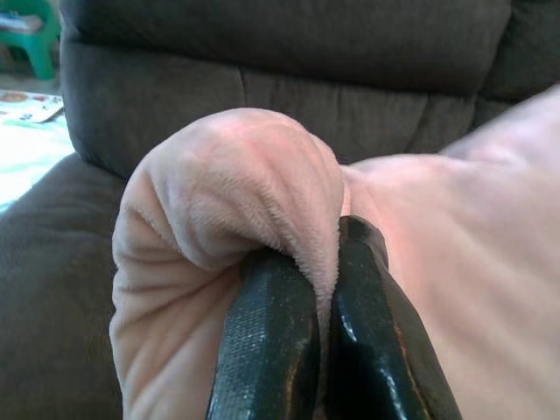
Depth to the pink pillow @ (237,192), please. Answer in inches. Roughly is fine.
3

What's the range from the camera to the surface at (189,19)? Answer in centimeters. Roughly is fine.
50

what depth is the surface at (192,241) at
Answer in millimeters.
77

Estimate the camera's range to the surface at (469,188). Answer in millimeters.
128

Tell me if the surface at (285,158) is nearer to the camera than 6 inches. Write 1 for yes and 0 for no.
1

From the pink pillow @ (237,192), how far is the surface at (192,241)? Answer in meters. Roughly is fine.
0.02

